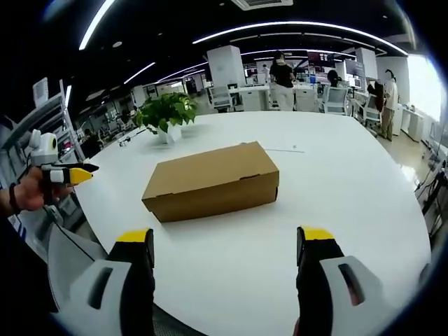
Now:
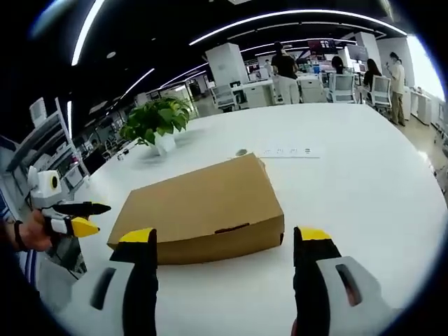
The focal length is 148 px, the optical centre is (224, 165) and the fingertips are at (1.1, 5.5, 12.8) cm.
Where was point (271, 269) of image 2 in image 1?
[270, 217]
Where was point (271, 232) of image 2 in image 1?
[269, 186]
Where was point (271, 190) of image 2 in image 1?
[271, 160]
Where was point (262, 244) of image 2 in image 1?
[261, 198]
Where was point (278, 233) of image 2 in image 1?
[274, 186]
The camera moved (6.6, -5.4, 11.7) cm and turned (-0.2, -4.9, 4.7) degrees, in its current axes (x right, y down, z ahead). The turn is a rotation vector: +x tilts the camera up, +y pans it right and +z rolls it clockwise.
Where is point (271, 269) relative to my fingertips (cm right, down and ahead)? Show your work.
Match in image 1: (270, 217)
Lens distortion: too large to triangulate
Estimated depth ≈ 17.0 cm
Right of the camera ≈ 6.9 cm
Down from the camera ≈ 15.4 cm
From the fingertips = (right, down, depth) - fingertips = (6.9, 15.4, 17.0) - (1.1, 5.5, 12.8) = (5.8, 9.9, 4.2) cm
Between the fingers? no
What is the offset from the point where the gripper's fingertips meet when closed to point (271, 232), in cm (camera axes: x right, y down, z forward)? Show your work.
Match in image 1: (269, 186)
Lens distortion: too large to triangulate
Estimated depth ≈ 16.8 cm
Right of the camera ≈ 5.9 cm
Down from the camera ≈ 8.6 cm
From the fingertips = (right, down, depth) - fingertips = (5.9, 8.6, 16.8) - (1.1, 5.5, 12.8) = (4.8, 3.1, 4.0) cm
Between the fingers? no
